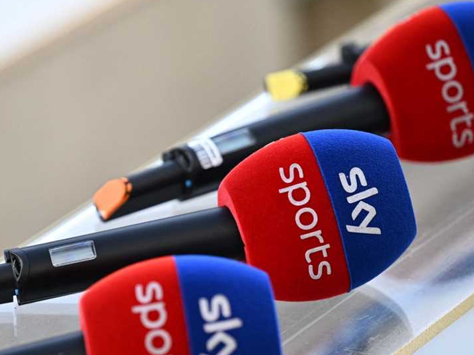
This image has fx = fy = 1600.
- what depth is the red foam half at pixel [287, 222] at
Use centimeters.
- around 88.2 cm
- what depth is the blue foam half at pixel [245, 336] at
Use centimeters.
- around 82.2 cm
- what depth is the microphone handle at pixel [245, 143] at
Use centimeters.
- around 99.4 cm
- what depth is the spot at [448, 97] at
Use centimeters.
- around 98.3 cm
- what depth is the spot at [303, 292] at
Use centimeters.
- around 90.2 cm
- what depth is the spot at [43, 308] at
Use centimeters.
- around 94.6 cm
